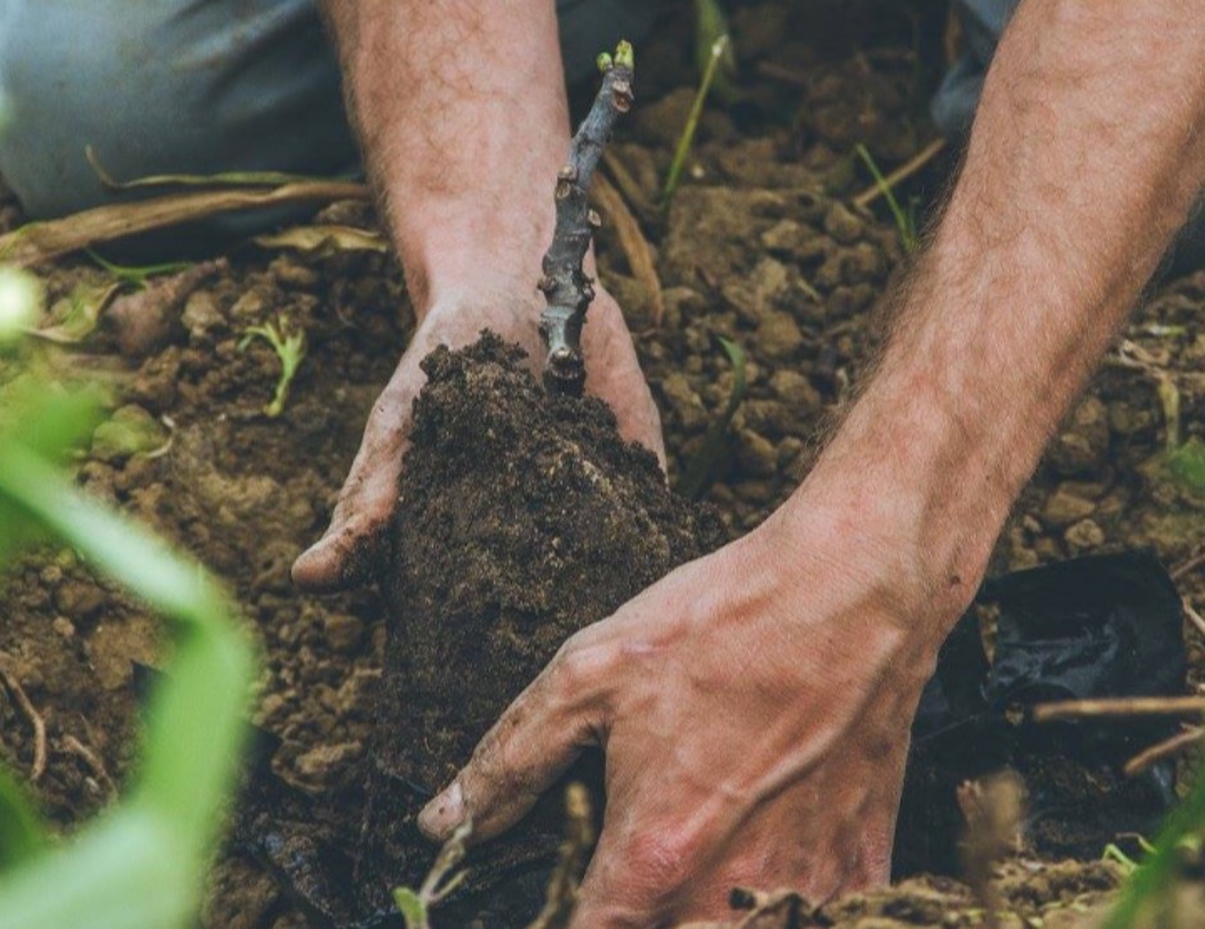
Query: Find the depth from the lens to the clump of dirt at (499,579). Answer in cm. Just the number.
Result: 76.5
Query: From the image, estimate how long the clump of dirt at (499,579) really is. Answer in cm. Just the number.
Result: 17.0
